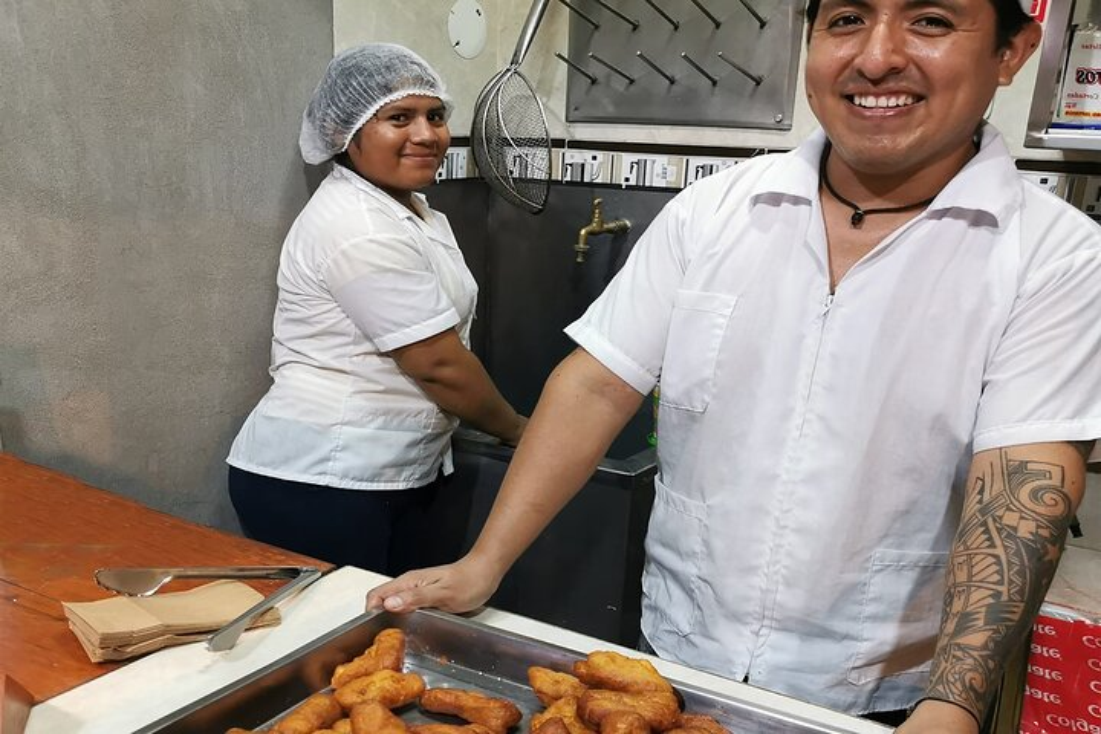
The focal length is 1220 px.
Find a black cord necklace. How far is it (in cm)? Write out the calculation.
Position in the image: (855, 207)
Endpoints: (818, 178), (922, 208)
Apparent size = sqrt((922 - 818)^2 + (208 - 178)^2) = 108 px
Actual size ≈ 12.2 cm
Depth = focal length * actual size / apparent size = 1220 * 12.2 / 108 = 137.8 cm
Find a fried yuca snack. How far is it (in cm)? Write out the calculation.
Position in the image: (620, 673)
Endpoints: (574, 665), (669, 682)
Apparent size = sqrt((669 - 574)^2 + (682 - 665)^2) = 97 px
Actual size ≈ 9.3 cm
Depth = focal length * actual size / apparent size = 1220 * 9.3 / 97 = 117.0 cm
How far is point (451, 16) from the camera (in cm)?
260.3
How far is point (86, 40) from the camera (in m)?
1.808
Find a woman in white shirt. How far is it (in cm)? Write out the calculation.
Position in the image: (366, 334)
Endpoints: (347, 563), (389, 45)
Apparent size = sqrt((389 - 347)^2 + (563 - 45)^2) = 520 px
Actual size ≈ 87.8 cm
Depth = focal length * actual size / apparent size = 1220 * 87.8 / 520 = 206.0 cm
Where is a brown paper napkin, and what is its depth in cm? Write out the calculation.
Position in the image: (159, 618)
Endpoints: (74, 633), (276, 609)
Apparent size = sqrt((276 - 74)^2 + (633 - 609)^2) = 203 px
Actual size ≈ 20.9 cm
Depth = focal length * actual size / apparent size = 1220 * 20.9 / 203 = 125.6 cm
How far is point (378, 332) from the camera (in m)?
1.996
